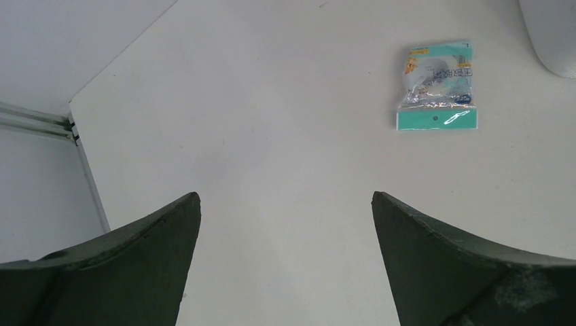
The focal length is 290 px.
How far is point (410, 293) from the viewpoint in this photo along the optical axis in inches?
4.12

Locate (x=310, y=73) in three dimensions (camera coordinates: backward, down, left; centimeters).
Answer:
(-36.8, -11.5, -2.5)

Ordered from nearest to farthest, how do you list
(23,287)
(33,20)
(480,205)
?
(23,287) → (480,205) → (33,20)

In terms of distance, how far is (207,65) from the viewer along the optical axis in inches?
16.77

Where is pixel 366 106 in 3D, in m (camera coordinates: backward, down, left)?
(-0.339, -0.068, -0.088)

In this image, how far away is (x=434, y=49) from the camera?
0.31 metres

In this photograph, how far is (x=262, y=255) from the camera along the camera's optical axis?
1.187 ft

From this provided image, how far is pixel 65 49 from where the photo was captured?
440 mm

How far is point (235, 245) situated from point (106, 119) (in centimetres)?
31.7

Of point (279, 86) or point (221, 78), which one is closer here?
point (279, 86)

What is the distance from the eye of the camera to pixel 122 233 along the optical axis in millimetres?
92

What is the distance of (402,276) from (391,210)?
2.6 cm

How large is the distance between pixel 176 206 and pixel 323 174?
24.1cm

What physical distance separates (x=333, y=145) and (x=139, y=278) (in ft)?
0.93

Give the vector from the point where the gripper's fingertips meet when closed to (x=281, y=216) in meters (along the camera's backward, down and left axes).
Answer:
(-0.210, 0.045, 0.009)

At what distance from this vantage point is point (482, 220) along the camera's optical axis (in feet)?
0.94

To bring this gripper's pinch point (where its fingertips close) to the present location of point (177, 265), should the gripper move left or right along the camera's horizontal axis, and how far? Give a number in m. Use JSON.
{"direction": "left", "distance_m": 0.044}

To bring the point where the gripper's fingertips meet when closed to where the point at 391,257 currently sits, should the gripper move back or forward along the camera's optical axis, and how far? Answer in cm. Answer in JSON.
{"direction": "back", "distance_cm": 2.6}

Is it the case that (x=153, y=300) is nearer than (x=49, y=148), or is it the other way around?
(x=153, y=300)

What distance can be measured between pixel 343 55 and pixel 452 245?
1.042 feet

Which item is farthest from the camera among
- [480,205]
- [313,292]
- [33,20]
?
[33,20]

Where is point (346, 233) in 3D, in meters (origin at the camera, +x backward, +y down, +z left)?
(-0.330, 0.076, -0.063)

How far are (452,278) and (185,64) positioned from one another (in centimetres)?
45.3

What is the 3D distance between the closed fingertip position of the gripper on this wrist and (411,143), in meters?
0.22

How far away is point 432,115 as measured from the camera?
0.30 meters

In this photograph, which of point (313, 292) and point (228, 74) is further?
point (228, 74)

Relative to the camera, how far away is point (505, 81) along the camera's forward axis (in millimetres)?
292
